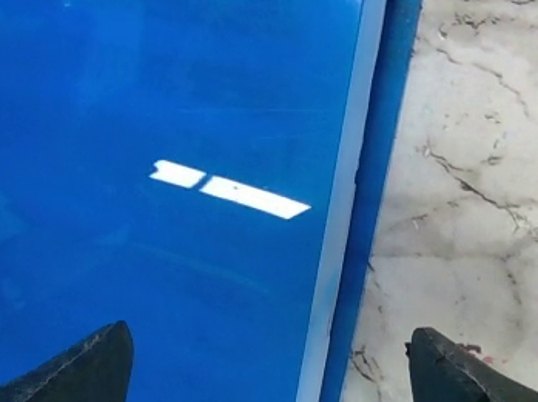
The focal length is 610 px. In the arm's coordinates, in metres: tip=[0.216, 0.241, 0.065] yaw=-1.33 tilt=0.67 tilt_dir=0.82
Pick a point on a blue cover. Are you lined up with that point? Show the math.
Blue cover: at (76, 97)
Spot straight below the gripper: (336, 278)
Offset right in the picture ≈ -0.095 m
Offset up in the picture ≈ 0.056 m
Picture right, in the arm's axes = (cos(yaw), sin(yaw)) = (cos(-1.33), sin(-1.33)) = (0.238, -0.971)
Picture up, in the arm's axes = (-sin(yaw), cos(yaw)) = (0.971, 0.238)
Move = offset right × picture right + offset up × picture up = -0.095 × (0.238, -0.971) + 0.056 × (0.971, 0.238) = (0.032, 0.106) m
New position = tip + move = (0.216, 0.241) + (0.032, 0.106) = (0.248, 0.347) m
Length of the move = √(0.032² + 0.106²) = 0.111 m
Lined up (within 0.02 m)? 0.111 ≥ 0.02, so no
